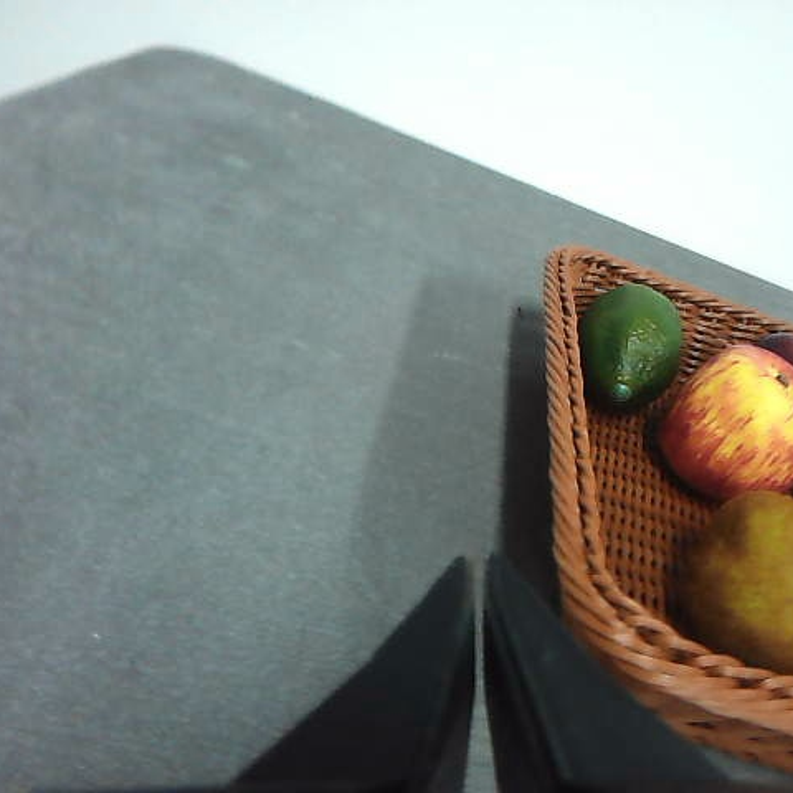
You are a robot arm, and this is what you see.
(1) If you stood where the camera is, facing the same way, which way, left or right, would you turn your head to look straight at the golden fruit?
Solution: right
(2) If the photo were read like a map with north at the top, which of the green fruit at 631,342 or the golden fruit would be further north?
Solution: the green fruit
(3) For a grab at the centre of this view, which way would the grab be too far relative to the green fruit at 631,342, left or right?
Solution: left
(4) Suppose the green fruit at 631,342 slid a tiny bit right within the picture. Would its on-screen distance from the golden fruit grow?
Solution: no
